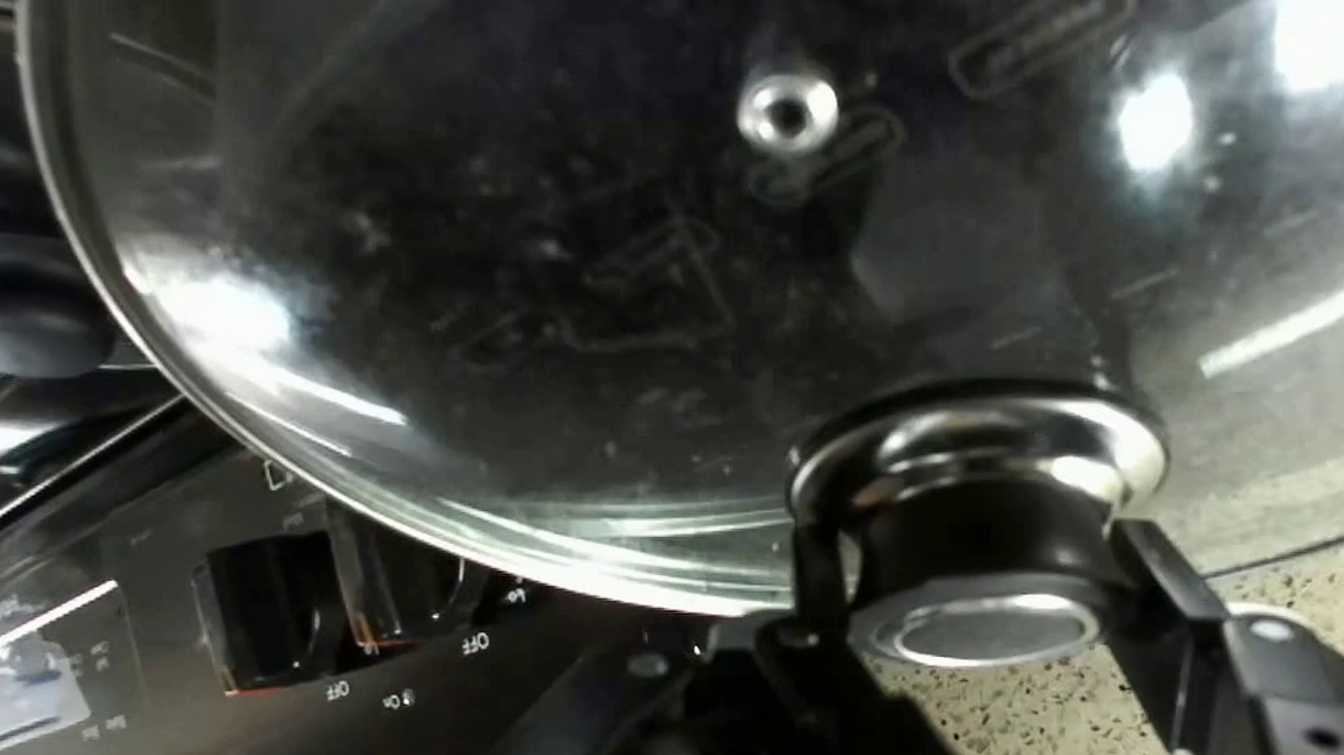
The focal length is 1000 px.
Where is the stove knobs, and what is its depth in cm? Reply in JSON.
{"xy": [269, 615], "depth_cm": 33.8}
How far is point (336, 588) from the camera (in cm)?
34.2
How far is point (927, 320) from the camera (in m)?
0.143
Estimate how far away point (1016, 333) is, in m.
0.144
